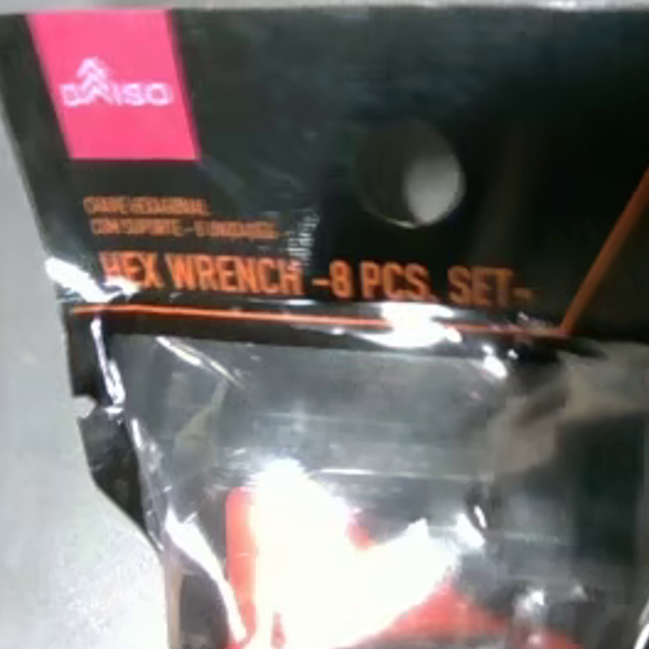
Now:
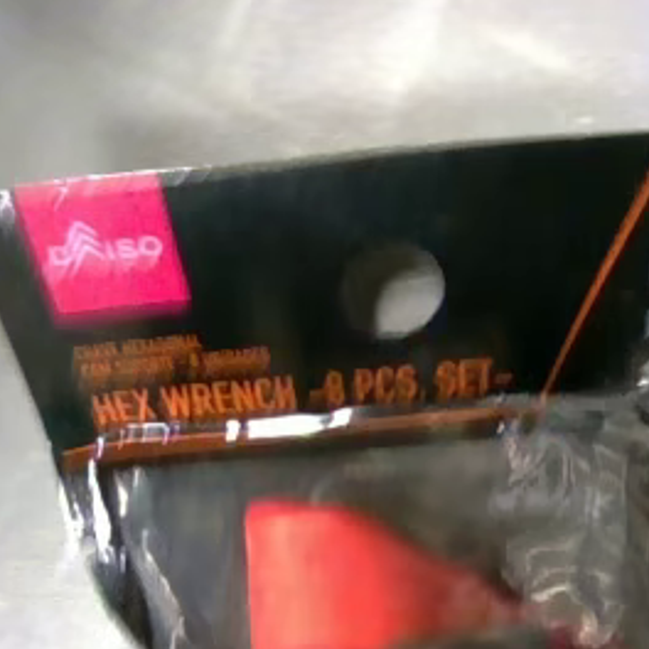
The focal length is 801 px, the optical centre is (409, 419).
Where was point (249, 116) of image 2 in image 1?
out of view
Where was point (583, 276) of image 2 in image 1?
moved
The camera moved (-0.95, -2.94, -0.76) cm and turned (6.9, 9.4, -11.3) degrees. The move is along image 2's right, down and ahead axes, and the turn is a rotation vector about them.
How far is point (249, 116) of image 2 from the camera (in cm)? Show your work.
Same point in image 1: out of view, so can't triangulate
Estimated depth ≈ 9.2 cm
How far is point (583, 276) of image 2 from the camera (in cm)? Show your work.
Same point in image 1: it moved, so can't triangulate
Estimated depth ≈ 7.5 cm
